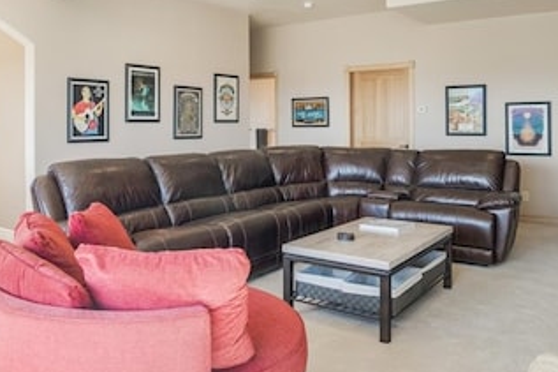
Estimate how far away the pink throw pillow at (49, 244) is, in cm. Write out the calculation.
Edges: (14, 230), (83, 274)
Actual span ~ 29.1 cm
Span in pixels = sqrt((83 - 14)**2 + (274 - 230)**2) = 82 px
Focal length ~ 530 px
Depth = focal length * actual span / span in pixels = 530 * 29.1 / 82 = 188.1 cm
